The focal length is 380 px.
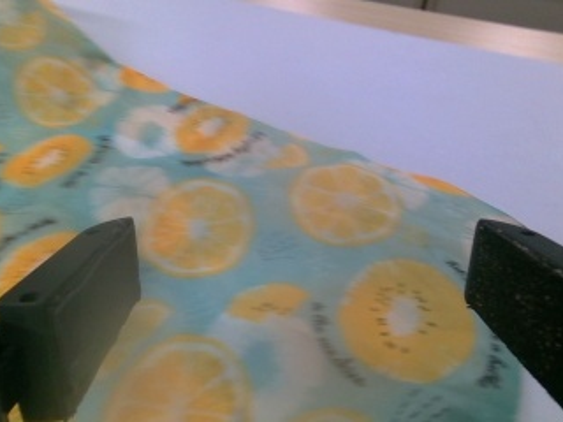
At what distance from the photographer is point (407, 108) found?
239 millimetres

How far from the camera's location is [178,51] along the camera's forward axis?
0.281 m

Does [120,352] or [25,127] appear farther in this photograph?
[25,127]

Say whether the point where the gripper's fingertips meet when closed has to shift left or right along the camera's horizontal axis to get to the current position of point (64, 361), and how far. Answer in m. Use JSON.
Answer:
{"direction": "left", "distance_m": 0.041}

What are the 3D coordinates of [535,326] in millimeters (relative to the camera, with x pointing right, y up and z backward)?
(48, -22, -74)

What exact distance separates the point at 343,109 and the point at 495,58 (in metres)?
0.133

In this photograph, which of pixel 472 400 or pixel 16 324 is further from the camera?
pixel 472 400

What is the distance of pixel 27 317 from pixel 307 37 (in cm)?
28.5

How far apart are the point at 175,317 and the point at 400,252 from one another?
0.097m

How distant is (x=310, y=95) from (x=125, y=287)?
0.193 m

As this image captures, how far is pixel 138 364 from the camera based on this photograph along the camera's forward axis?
137 millimetres

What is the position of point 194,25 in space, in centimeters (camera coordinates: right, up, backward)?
(-7.0, 14.9, -30.3)

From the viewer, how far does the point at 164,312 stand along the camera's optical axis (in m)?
0.151

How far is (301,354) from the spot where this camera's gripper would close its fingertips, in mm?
52

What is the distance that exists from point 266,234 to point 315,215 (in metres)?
0.025

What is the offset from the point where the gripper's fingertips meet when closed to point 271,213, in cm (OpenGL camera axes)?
(-0.9, 0.5, -6.8)

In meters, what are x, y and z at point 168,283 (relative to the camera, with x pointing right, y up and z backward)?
(-0.048, -0.031, -0.159)

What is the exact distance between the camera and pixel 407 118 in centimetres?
23.2

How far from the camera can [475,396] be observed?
0.128 m

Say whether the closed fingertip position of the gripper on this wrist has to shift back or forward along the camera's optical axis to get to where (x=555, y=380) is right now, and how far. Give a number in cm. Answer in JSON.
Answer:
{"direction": "back", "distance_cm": 4.3}

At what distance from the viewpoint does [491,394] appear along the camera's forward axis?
0.421 ft

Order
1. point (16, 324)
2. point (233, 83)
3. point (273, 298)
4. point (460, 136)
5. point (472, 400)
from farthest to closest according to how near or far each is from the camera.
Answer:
point (233, 83) > point (460, 136) > point (273, 298) > point (472, 400) > point (16, 324)

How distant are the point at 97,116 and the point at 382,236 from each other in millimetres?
185

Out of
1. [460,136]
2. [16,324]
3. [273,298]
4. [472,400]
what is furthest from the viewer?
[460,136]

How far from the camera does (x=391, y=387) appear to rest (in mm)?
130

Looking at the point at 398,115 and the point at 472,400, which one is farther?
the point at 398,115

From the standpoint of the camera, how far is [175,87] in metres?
0.257
